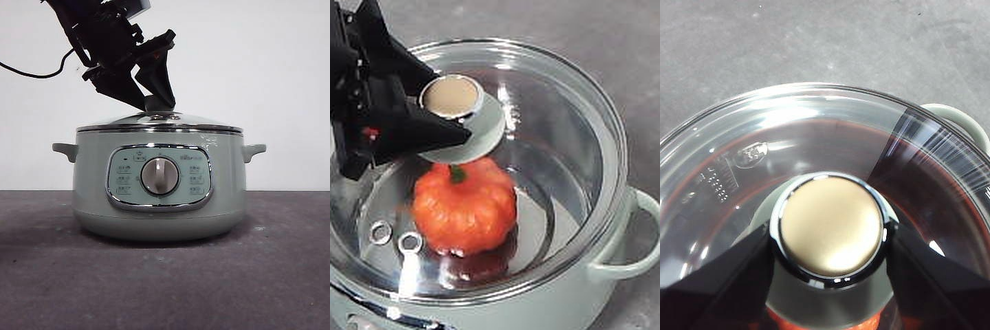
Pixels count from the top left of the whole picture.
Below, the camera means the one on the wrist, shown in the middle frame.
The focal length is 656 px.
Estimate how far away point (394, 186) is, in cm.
58.8
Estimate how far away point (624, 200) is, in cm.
45.5
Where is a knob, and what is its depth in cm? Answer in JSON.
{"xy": [452, 94], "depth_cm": 43.9}
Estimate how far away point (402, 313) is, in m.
0.421
